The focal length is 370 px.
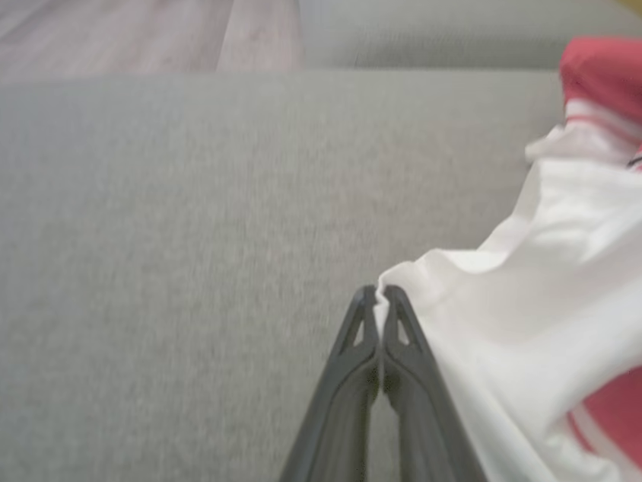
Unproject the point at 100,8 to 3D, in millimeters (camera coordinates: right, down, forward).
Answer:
(-840, -892, 1575)

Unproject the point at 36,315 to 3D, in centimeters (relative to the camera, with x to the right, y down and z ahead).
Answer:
(-10.4, 2.8, 14.9)

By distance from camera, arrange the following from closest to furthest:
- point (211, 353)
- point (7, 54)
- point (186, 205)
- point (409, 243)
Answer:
point (211, 353) < point (409, 243) < point (186, 205) < point (7, 54)

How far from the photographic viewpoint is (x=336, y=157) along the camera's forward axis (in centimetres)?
20.7

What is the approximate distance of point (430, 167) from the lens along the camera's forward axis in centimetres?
19.7

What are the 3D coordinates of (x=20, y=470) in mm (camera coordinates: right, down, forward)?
(-87, 67, 113)

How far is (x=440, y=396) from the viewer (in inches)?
2.54

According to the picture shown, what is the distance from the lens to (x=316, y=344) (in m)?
0.132

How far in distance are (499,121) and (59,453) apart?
10.50 inches

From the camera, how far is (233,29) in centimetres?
142.1

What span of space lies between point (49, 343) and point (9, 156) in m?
0.144

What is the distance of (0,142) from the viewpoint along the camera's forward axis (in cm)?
24.3

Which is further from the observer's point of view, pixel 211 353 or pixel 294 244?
pixel 294 244

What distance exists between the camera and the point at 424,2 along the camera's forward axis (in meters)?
0.509

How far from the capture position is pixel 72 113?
266 mm

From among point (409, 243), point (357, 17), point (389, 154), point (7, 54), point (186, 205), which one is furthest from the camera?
point (7, 54)

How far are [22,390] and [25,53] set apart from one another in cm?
154.1

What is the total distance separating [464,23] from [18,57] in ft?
4.521

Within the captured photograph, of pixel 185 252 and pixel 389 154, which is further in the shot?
pixel 389 154

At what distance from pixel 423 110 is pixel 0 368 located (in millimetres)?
245

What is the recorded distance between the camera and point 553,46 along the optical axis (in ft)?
1.606

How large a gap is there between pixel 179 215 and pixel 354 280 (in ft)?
0.290

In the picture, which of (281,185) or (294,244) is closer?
(294,244)
